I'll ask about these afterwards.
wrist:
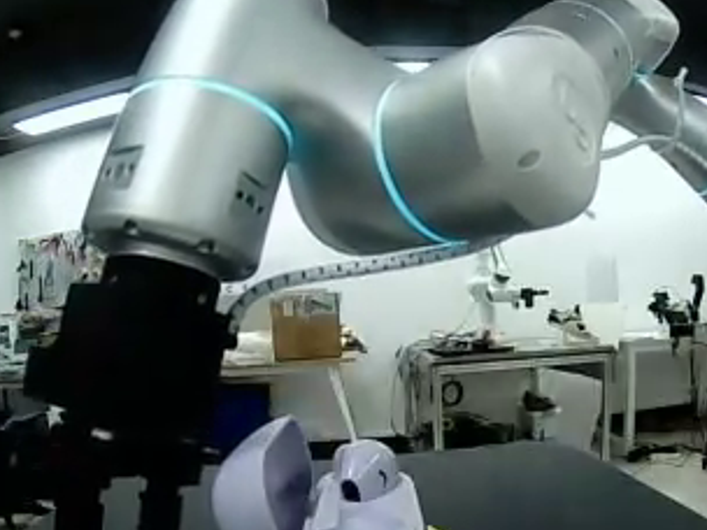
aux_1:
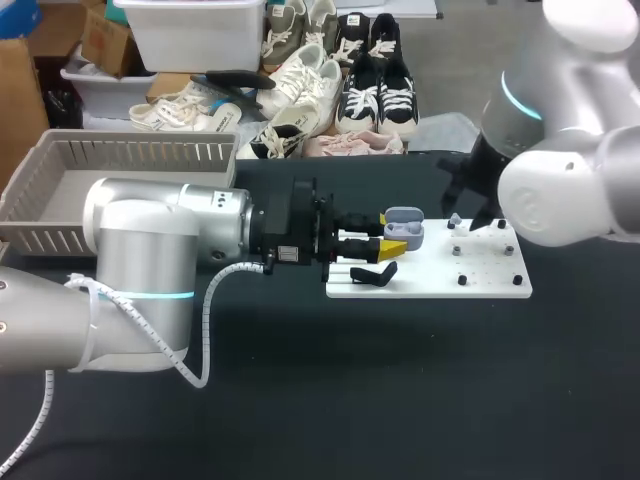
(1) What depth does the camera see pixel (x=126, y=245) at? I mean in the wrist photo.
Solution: 0.21 m
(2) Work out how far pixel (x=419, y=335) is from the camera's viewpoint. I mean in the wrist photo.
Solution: 3.04 m
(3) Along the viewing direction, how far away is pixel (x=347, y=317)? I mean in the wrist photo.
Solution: 3.07 m
